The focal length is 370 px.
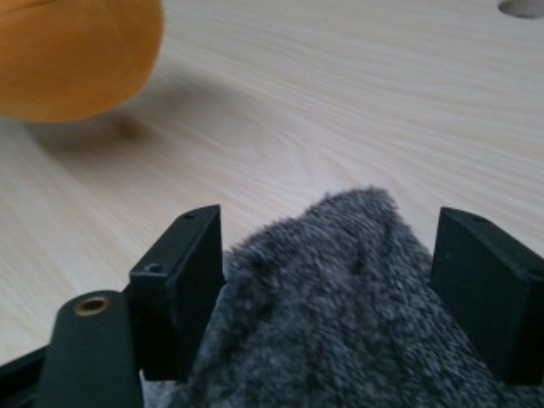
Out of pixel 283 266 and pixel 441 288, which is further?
pixel 283 266

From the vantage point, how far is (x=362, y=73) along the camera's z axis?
0.937ft

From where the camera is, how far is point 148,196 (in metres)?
0.232

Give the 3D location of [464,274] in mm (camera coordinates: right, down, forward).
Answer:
(46, 17, 85)

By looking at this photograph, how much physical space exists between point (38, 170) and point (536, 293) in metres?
0.299

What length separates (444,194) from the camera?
0.194 metres

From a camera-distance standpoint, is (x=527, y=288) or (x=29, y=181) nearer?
(x=527, y=288)

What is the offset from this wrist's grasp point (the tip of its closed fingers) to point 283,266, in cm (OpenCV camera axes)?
(-1.0, 1.9, 3.8)

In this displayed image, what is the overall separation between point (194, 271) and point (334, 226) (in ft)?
0.274

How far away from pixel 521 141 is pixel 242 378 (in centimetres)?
20.2

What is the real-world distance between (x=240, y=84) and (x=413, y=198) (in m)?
0.177

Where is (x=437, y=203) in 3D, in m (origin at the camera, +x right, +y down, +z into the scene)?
(0.088, 0.000, 0.191)

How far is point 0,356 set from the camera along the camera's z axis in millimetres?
176

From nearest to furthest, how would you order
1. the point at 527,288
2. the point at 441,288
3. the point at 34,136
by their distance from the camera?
the point at 527,288
the point at 441,288
the point at 34,136

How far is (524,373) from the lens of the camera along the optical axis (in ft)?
0.224

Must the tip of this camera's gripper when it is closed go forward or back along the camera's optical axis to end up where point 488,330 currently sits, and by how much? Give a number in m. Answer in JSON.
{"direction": "back", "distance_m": 0.037}

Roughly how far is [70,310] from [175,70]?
31.2 cm

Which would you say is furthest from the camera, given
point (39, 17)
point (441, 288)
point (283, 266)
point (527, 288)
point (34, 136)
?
point (34, 136)

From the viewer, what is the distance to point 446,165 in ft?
0.679

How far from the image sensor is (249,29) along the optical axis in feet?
1.226

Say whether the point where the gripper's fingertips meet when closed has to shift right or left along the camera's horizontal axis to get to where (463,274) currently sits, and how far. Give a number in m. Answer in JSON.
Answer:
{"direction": "right", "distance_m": 0.031}

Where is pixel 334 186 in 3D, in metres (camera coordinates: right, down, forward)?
(0.036, -0.010, 0.212)

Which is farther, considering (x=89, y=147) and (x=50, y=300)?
(x=89, y=147)

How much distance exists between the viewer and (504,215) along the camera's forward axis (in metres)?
0.179

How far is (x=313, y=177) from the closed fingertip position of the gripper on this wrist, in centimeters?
11.0

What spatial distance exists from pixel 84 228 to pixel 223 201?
0.275ft

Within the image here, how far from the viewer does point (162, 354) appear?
0.240 ft
